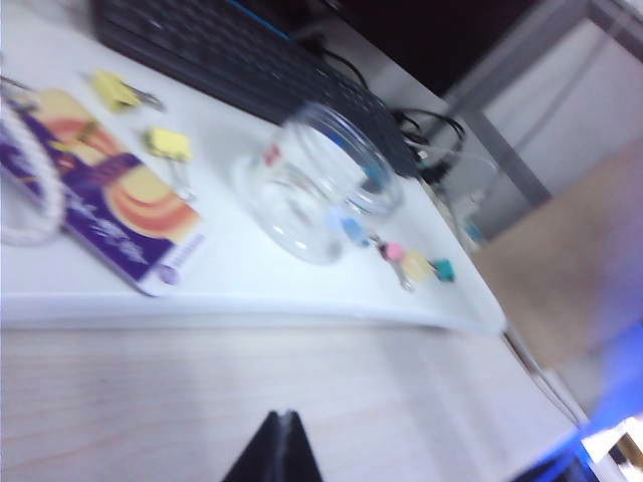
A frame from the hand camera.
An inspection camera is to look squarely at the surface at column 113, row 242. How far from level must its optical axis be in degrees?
86
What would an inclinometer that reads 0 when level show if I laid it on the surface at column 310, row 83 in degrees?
6
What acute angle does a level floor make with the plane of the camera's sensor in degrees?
62
